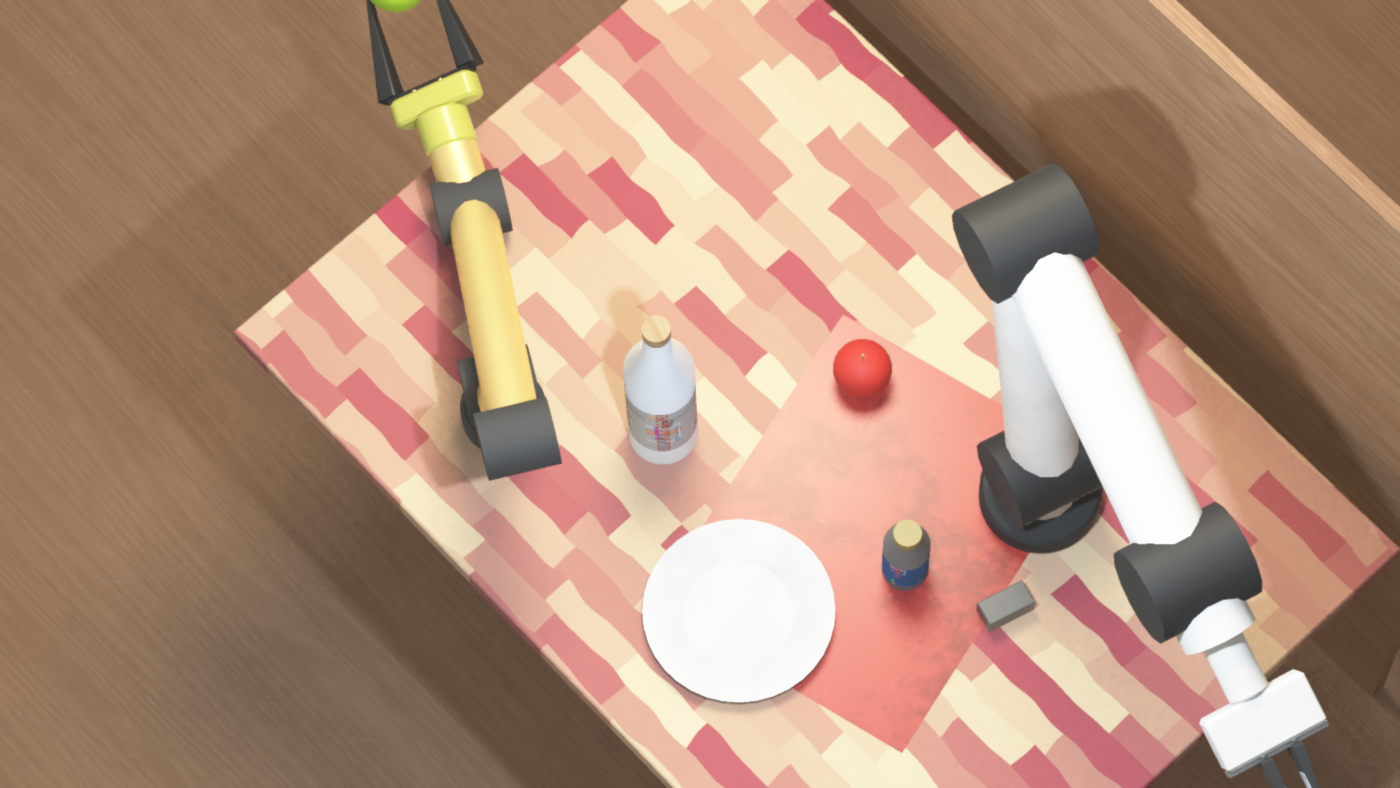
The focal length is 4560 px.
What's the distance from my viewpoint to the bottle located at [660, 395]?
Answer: About 4.80 metres.
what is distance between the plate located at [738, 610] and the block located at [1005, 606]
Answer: About 0.29 metres.
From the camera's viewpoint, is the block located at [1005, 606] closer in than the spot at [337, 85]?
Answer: Yes.
